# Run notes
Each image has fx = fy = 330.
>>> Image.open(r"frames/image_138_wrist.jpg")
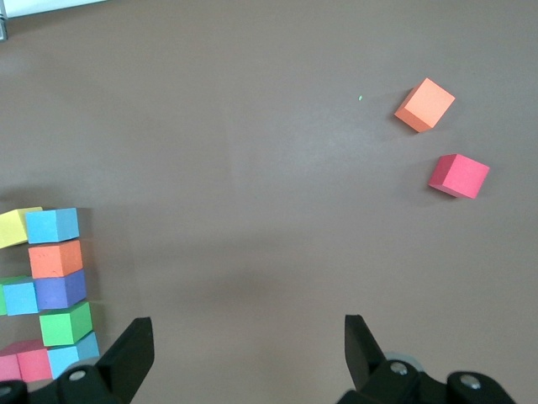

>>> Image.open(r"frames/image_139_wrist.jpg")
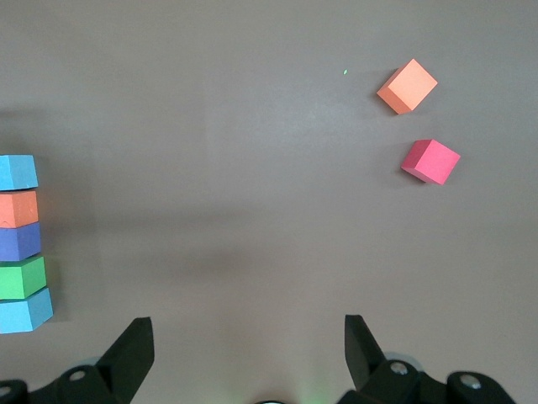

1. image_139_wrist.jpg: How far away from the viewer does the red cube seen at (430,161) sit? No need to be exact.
It's about 57 centimetres away.
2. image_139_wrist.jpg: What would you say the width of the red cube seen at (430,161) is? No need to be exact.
Around 8 centimetres across.
